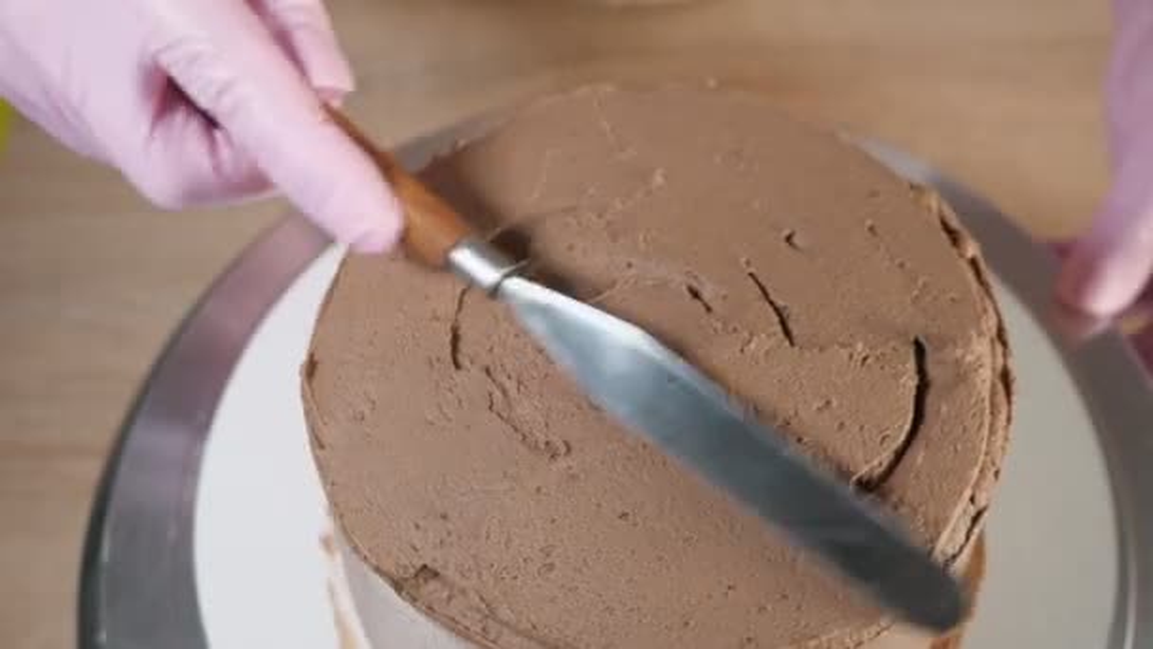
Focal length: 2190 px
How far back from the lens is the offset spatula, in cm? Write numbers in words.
Fifty-one centimetres

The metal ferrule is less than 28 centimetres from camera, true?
No

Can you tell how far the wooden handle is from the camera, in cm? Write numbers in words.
Fifty-four centimetres

